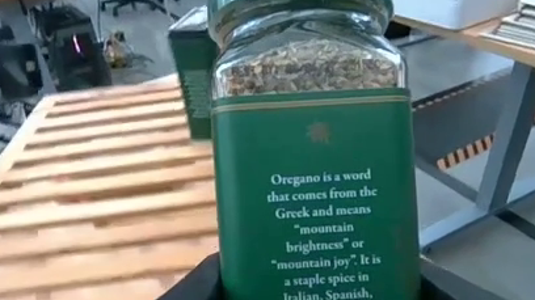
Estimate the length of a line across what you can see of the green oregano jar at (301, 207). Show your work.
True size ≈ 4.1 cm
Endpoints: (218, 212), (416, 201)
Size in the image = √((416 - 218)² + (212 - 201)²) = 198 px
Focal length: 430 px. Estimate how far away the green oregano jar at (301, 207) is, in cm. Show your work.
Distance from the camera = focal length · true size / size in the image = 430 · 4.1 / 198 = 8.9 cm
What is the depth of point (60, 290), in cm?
21.4
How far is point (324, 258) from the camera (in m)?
0.085
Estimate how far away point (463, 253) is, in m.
1.577
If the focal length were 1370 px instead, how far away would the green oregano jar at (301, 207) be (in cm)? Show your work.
Distance from the camera = focal length · true size / size in the image = 1370 · 4.1 / 198 = 28.4 cm
